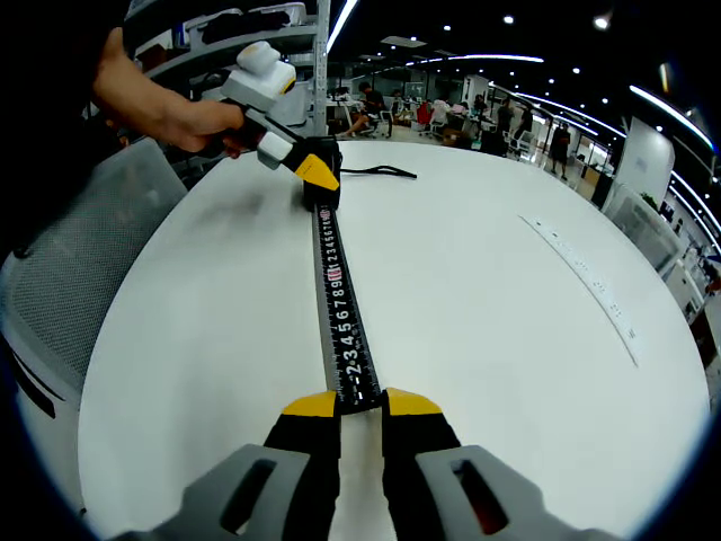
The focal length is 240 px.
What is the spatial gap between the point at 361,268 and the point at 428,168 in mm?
337

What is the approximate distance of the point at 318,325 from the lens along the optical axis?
0.537 feet

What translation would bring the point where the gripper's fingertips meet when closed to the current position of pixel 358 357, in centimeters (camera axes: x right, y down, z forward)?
(-0.8, -1.6, 0.6)

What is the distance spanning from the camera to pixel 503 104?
151.30 inches

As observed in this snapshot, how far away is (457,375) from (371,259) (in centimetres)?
12.6

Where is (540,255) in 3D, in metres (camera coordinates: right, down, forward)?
(0.225, -0.030, 0.246)

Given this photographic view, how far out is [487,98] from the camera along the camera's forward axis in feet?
13.010

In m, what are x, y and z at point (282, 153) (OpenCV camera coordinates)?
(-0.085, -0.128, 0.212)

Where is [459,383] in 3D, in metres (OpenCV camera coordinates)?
(0.061, 0.068, 0.135)

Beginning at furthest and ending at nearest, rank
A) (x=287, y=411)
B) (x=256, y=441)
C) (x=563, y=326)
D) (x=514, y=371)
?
(x=563, y=326) > (x=514, y=371) > (x=256, y=441) > (x=287, y=411)

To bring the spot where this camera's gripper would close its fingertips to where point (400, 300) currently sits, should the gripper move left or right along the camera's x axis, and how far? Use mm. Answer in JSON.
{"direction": "right", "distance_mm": 24}

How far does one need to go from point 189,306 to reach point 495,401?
24.6 centimetres

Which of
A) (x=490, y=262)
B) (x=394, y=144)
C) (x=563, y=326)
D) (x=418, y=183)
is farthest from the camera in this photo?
(x=394, y=144)

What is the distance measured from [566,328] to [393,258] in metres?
0.187

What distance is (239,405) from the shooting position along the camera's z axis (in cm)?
11.6

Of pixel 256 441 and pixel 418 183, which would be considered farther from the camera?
pixel 418 183

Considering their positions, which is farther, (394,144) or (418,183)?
(394,144)

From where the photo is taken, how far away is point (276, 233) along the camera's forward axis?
24.2 cm

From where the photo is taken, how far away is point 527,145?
398.0cm

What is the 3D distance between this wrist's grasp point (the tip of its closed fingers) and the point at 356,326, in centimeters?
4.1

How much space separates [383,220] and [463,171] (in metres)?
0.310

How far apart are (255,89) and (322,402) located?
278 mm

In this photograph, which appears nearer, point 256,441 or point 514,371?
point 256,441

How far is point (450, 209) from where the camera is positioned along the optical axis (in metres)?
0.305

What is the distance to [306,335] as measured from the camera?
6.19 inches

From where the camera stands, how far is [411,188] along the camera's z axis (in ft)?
1.130

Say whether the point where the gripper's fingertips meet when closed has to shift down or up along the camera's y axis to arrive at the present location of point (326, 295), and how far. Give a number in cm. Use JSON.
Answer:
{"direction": "up", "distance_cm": 4.9}
